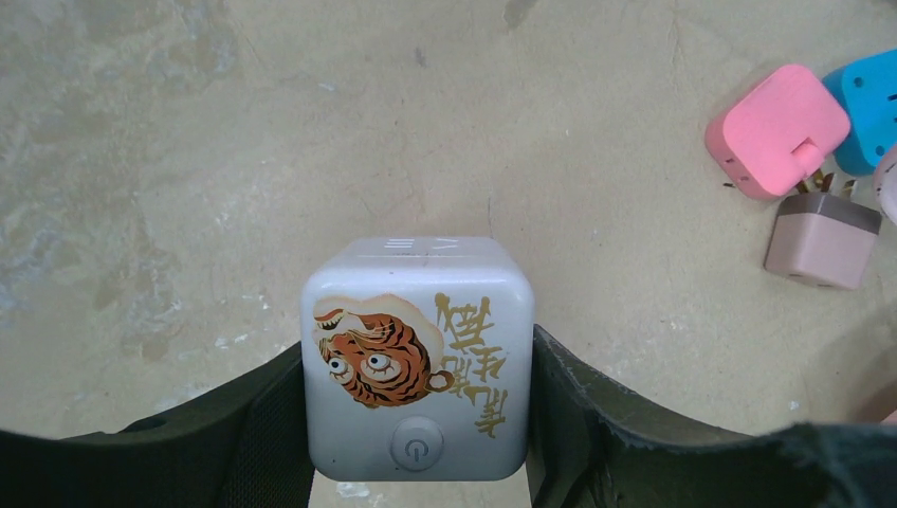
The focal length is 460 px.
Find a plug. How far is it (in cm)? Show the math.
Location: (773, 137)
Opposite edges: (728, 175), (827, 92)
Size in pixels = sqrt((827 - 728)^2 + (175 - 92)^2) = 129 px
Actual size ≈ 6.8 cm
Distance = focal length * actual size / size in pixels = 460 * 6.8 / 129 = 24.2 cm
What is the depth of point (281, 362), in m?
0.106
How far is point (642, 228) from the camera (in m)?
0.255
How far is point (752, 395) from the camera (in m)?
0.257
